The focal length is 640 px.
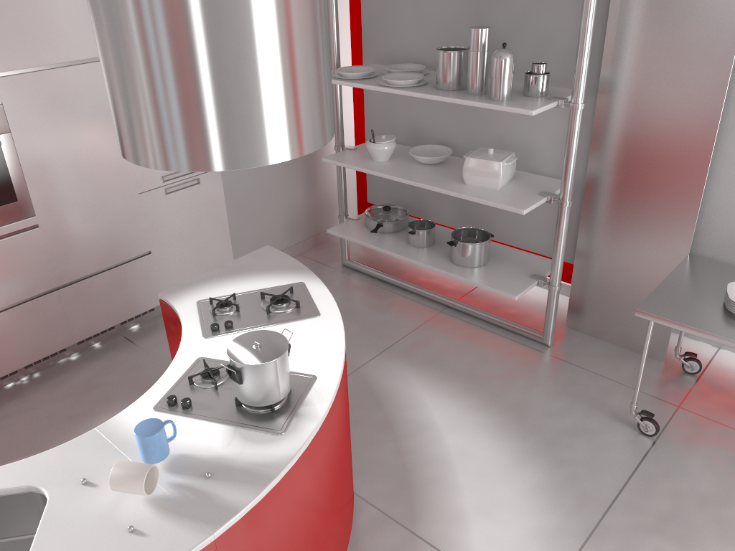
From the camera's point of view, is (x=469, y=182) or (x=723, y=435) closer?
(x=723, y=435)

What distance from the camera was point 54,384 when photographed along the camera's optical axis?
360 centimetres

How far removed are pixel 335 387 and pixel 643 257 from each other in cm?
216

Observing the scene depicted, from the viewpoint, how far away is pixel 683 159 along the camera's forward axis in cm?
313

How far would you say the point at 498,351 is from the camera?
12.3 feet

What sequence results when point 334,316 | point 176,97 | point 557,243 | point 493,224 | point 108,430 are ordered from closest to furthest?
point 176,97 → point 108,430 → point 334,316 → point 557,243 → point 493,224

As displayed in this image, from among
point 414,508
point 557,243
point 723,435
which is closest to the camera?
point 414,508

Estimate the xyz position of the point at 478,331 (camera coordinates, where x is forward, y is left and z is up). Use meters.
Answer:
(3.95, -0.69, -0.35)

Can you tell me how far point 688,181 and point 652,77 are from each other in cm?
54

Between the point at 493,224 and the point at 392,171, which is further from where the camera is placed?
the point at 493,224

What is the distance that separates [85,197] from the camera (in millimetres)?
3574

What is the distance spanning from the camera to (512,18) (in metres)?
3.53

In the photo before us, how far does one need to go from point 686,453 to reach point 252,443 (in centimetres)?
218

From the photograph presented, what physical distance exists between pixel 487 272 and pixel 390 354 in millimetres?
751

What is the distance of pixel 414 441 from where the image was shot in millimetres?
3111

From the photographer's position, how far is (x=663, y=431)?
123 inches

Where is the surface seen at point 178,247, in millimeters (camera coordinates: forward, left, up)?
(4141, 1230, 184)

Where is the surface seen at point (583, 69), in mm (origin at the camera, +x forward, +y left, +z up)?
(3028, -1026, 982)

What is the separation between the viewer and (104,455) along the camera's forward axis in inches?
72.7

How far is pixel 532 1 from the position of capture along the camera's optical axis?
3.41 meters

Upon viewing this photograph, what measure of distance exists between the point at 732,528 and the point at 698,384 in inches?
38.4

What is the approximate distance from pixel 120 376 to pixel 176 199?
3.74 feet

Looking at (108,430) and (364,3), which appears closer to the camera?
(108,430)
